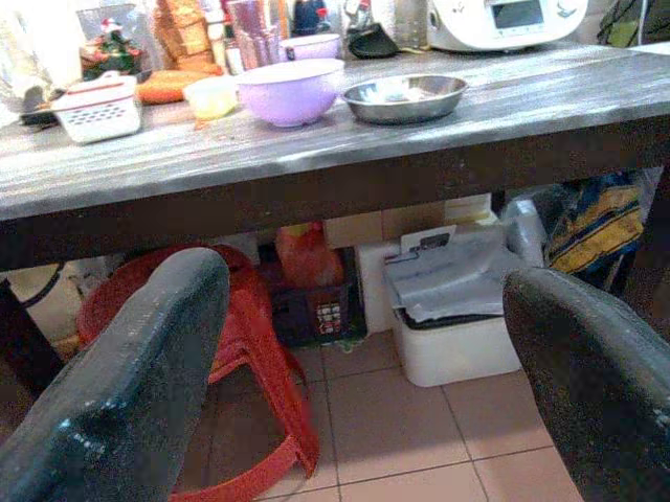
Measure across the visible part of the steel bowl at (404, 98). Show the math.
Real size: about 12.9 cm
Opposite edges: (348, 104), (461, 94)
Size in the image = sqrt((461 - 348)^2 + (104 - 94)^2) = 113 px
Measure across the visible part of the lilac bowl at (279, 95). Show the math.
Real size: about 12.4 cm
Opposite edges: (241, 101), (340, 87)
Size in the image = sqrt((340 - 241)^2 + (101 - 87)^2) = 100 px
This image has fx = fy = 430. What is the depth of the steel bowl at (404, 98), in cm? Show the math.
Distance from the camera = focal length * real size / size in the image = 430 * 12.9 / 113 = 49.1 cm
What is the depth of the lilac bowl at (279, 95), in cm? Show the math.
Distance from the camera = focal length * real size / size in the image = 430 * 12.4 / 100 = 53.3 cm
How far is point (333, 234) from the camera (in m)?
1.05
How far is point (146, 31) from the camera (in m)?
0.89
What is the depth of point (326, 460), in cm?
91.5
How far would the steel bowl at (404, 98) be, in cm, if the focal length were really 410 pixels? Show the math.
Distance from the camera = focal length * real size / size in the image = 410 * 12.9 / 113 = 46.8 cm
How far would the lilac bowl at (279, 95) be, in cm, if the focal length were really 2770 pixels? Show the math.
Distance from the camera = focal length * real size / size in the image = 2770 * 12.4 / 100 = 343.5 cm
